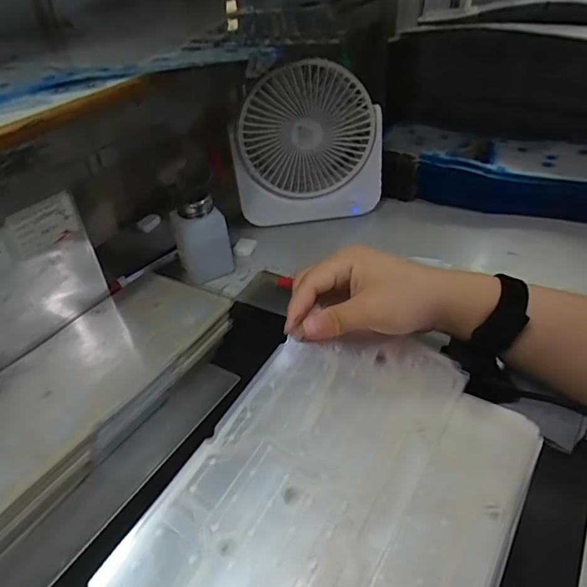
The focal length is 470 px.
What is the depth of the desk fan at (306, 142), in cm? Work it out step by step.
Endpoints: (307, 58), (307, 221)
True size: about 20.6 cm
Apparent size = 221 - 58 = 163 px
Depth = focal length * true size / apparent size = 470 * 20.6 / 163 = 59.4 cm
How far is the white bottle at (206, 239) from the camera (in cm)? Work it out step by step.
Endpoints: (192, 201), (212, 280)
True size: about 9.4 cm
Apparent size = sqrt((212 - 192)^2 + (280 - 201)^2) = 81 px
Depth = focal length * true size / apparent size = 470 * 9.4 / 81 = 54.5 cm
